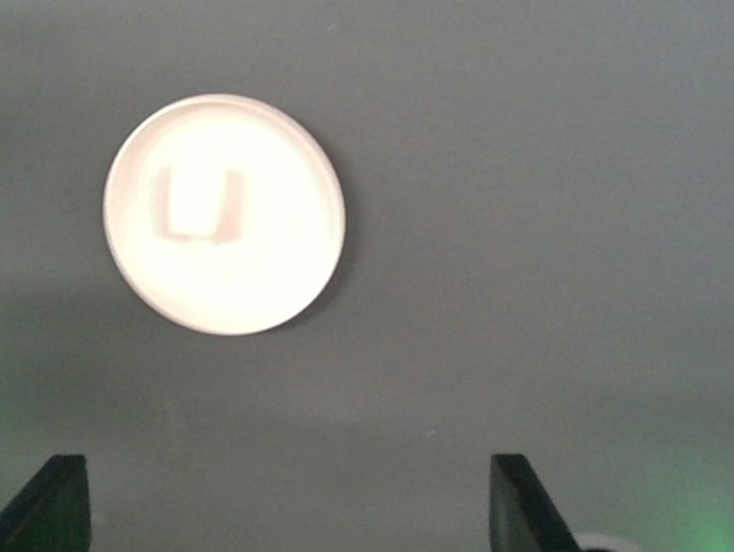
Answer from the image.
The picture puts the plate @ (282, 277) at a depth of 57.0 cm.
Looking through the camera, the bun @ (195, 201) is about 52.1 cm away.
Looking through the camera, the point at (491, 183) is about 55.2 cm away.
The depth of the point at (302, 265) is 56.4 cm.
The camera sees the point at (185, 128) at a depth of 54.2 cm.
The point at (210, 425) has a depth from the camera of 63.6 cm.
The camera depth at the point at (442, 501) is 64.5 cm.
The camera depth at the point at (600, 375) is 59.8 cm.
